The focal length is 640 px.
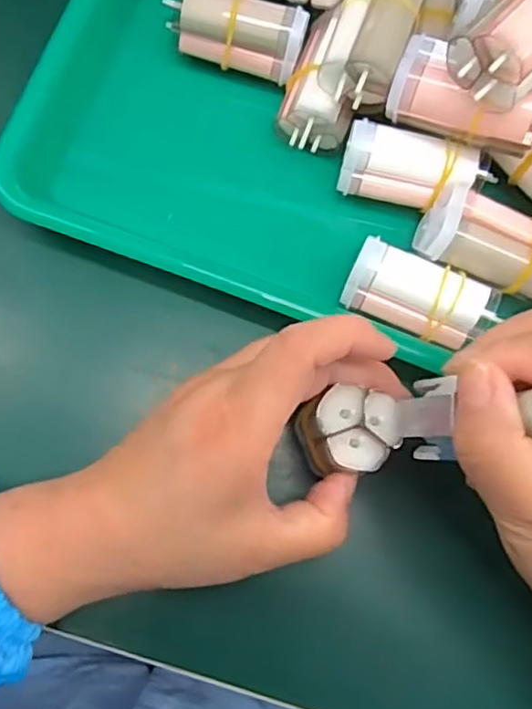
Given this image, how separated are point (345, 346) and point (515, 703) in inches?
7.78

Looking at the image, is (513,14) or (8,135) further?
(8,135)

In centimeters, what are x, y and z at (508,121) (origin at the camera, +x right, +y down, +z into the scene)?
(10.2, -9.8, 28.3)

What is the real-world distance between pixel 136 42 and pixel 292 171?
102 mm

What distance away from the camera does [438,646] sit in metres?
0.31

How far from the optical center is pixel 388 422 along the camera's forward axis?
252 mm

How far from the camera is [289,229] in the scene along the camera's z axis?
1.142 feet

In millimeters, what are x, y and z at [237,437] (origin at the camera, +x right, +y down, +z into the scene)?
(-10, 29, 220)

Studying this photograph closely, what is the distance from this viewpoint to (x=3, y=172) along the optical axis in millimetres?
304

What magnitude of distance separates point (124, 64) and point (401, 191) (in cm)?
15.3

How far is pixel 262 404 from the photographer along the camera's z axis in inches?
8.71

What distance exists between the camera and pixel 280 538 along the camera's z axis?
9.34 inches

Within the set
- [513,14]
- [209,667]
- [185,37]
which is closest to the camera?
[513,14]

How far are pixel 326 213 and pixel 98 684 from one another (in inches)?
12.93

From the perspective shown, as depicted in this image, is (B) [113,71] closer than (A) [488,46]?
No

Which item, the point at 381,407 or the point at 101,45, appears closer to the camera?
the point at 381,407

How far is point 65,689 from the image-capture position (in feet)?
1.34

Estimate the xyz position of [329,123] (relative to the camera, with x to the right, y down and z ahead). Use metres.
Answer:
(0.030, -0.112, 0.319)

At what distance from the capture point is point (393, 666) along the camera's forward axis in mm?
311

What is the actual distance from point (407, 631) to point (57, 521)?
0.595ft

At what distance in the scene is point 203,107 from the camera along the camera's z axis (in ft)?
1.12

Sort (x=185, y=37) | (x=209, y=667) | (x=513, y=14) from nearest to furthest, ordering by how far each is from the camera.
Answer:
(x=513, y=14), (x=209, y=667), (x=185, y=37)

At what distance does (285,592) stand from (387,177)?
0.21 meters
